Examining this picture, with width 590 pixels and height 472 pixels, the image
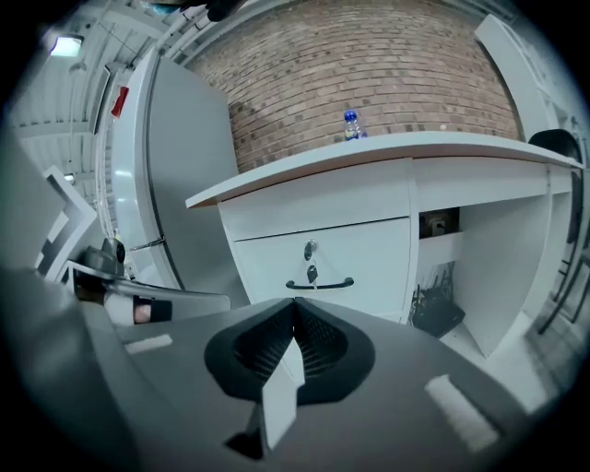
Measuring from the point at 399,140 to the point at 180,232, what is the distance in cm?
56.4

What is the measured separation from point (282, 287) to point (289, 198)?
161 mm

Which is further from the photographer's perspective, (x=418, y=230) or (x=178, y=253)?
(x=178, y=253)

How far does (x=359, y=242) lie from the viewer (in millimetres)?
191

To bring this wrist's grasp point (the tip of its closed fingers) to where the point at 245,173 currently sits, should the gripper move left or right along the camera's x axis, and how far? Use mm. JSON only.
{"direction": "left", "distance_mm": 50}

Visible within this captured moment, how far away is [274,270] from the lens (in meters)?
0.245

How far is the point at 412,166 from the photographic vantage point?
5.61 inches

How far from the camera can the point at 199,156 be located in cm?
46.6

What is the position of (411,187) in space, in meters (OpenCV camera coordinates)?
(0.153, -0.060, 0.150)

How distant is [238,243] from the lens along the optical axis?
252mm

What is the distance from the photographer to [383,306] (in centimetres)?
20.3

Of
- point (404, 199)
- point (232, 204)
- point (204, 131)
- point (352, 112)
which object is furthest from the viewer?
point (204, 131)

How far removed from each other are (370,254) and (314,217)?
9.9cm

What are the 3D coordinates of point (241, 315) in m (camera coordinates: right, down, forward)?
(-0.032, 0.047, 0.069)

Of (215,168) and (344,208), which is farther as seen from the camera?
(215,168)

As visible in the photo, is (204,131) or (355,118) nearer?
(355,118)

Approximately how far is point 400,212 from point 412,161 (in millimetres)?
72

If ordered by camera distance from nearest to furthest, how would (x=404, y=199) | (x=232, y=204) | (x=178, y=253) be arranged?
(x=404, y=199), (x=232, y=204), (x=178, y=253)

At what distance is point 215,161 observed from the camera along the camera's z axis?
1.813 feet

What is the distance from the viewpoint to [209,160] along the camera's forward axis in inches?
20.46

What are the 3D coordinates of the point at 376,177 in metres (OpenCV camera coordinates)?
(0.104, -0.072, 0.160)

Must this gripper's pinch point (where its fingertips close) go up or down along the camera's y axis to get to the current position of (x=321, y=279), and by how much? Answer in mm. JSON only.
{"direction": "down", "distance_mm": 25}

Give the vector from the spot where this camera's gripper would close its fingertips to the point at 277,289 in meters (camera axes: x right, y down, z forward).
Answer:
(-0.031, 0.055, 0.148)

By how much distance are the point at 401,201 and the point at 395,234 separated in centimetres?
4.7

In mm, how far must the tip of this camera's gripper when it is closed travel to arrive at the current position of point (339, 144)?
141

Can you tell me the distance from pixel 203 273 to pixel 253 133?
2.536 ft

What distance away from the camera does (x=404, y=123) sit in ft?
1.549
